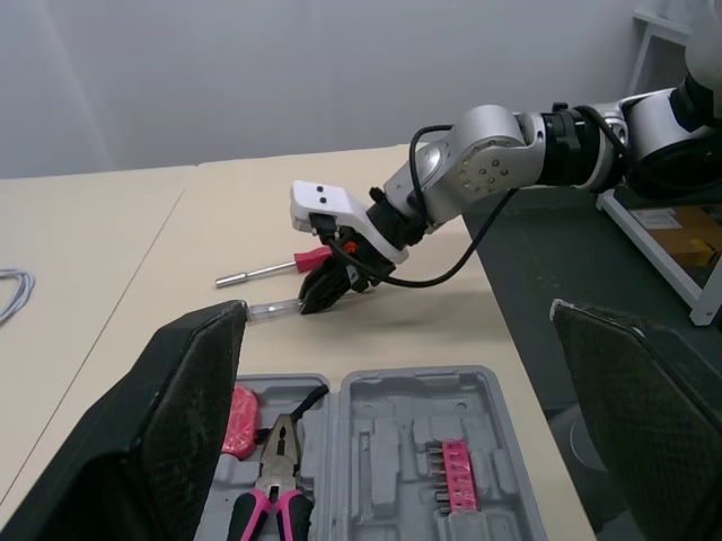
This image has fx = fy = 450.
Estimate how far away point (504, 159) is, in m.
0.333
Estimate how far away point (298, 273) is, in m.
0.473
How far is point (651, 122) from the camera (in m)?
0.313
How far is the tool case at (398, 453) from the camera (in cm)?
29.5
